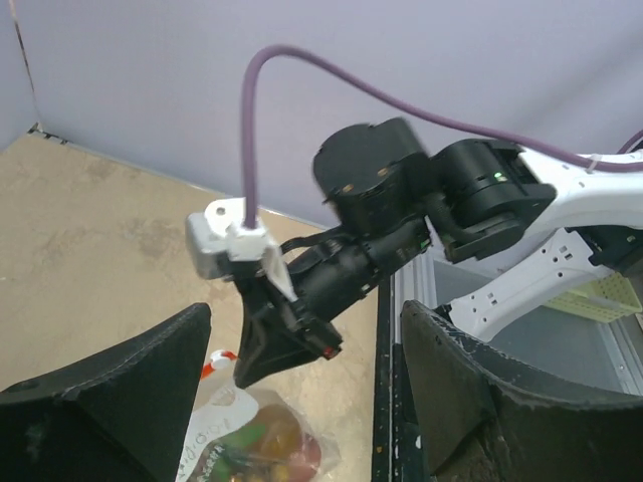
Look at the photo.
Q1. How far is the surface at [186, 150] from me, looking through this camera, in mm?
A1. 757 mm

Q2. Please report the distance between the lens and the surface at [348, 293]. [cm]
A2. 28.9 cm

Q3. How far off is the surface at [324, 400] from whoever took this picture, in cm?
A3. 58.0 cm

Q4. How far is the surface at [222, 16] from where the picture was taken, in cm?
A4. 57.7 cm

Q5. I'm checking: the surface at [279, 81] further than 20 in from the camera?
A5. yes

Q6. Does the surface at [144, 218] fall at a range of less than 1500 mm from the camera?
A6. yes

